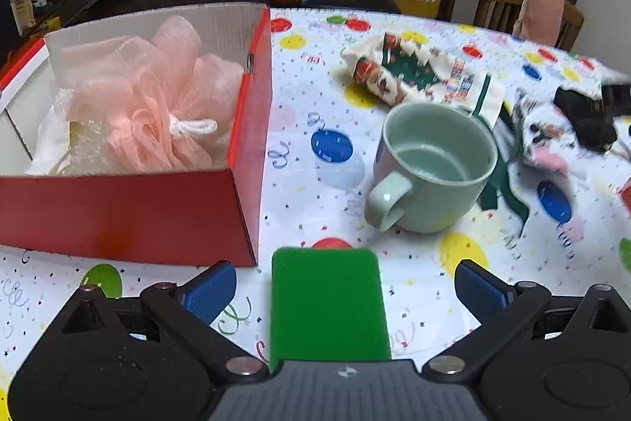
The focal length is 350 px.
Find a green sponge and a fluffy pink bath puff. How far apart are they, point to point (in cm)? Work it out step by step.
Green sponge: at (328, 307), depth ~ 19.6 cm
Fluffy pink bath puff: at (151, 104), depth ~ 19.6 cm
Gap in the image plane ~ 17.0 cm
Depth gap = 19.6 - 19.6 = 0.0 cm
Total distance = sqrt(gap in the image plane**2 + depth gap**2) = sqrt(17.0**2 + 0.0**2) = 17.0 cm
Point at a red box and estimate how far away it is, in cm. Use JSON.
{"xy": [119, 215], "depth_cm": 17.5}
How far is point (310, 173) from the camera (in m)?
0.307
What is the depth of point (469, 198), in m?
0.232
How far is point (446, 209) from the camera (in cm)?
23.5
